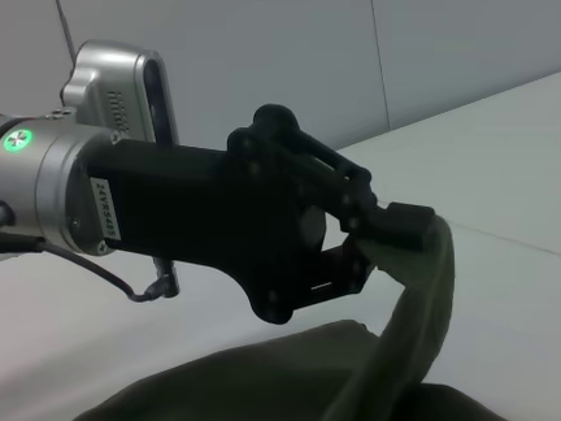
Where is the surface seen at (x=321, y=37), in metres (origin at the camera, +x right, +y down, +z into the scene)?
(0.052, -0.220, 0.987)

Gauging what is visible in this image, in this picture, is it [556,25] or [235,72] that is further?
[556,25]

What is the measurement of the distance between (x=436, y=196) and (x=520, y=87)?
465 millimetres

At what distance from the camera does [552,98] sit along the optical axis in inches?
41.59

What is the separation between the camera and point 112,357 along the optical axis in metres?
0.585

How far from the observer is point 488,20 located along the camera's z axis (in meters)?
1.117

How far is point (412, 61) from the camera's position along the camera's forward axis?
1067mm

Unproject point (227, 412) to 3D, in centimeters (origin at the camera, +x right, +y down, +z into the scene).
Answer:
(-2.6, 10.1, 40.1)

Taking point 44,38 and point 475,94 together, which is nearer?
point 44,38

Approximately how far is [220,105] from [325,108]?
15.0 cm

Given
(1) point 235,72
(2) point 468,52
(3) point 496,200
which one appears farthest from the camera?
(2) point 468,52

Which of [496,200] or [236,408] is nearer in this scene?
[236,408]

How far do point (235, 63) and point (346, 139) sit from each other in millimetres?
193

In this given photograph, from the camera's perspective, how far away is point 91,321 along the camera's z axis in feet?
2.144

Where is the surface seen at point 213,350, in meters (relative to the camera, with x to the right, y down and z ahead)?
(-0.047, 0.098, 0.561)

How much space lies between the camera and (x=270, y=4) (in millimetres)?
941

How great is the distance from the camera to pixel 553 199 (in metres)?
0.704

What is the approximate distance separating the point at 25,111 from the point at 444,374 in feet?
1.799

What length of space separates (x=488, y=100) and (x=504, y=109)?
81 mm

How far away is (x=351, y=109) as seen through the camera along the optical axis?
3.392 feet

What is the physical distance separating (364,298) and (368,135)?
19.47 inches

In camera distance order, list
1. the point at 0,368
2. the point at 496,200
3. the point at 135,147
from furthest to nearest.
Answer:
the point at 496,200 > the point at 0,368 > the point at 135,147

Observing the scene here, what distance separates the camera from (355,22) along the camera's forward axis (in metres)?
1.007
